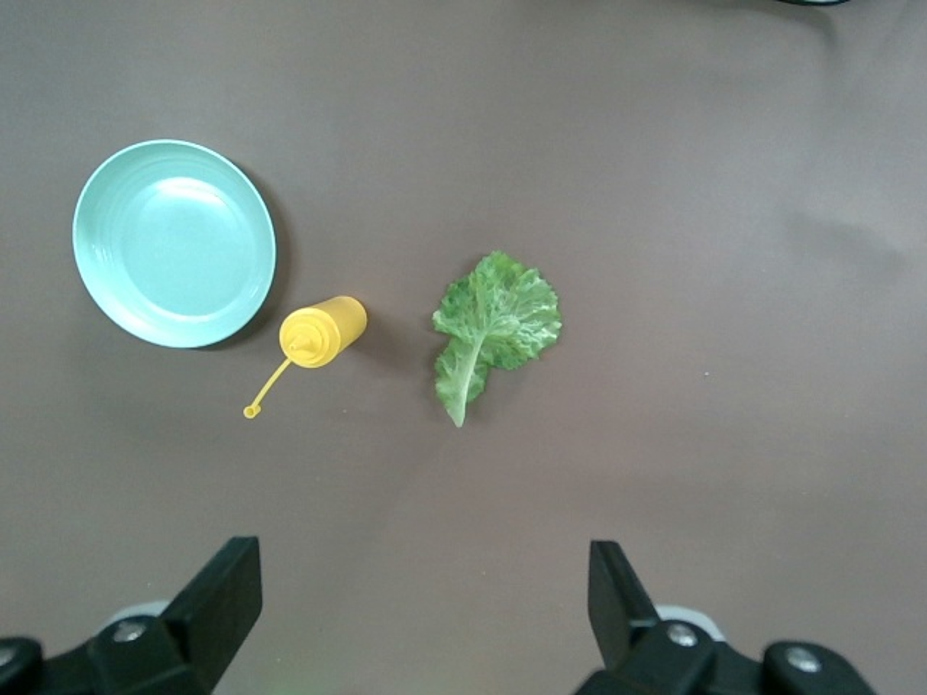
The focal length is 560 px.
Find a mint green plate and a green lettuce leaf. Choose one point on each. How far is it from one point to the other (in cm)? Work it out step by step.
Mint green plate: at (175, 249), depth ≈ 56.1 cm
Green lettuce leaf: at (500, 314), depth ≈ 55.6 cm
Offset in the image plane ≈ 33.3 cm
Depth offset = 56.1 - 55.6 = 0.5 cm
Total distance = √(offset in the image plane² + depth offset²) = √(33.3² + 0.5²) = 33.3 cm
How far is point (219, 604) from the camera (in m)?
0.125
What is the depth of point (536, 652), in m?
0.640
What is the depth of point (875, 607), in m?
0.624
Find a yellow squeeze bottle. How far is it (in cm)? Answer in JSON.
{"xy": [316, 332], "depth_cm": 42.9}
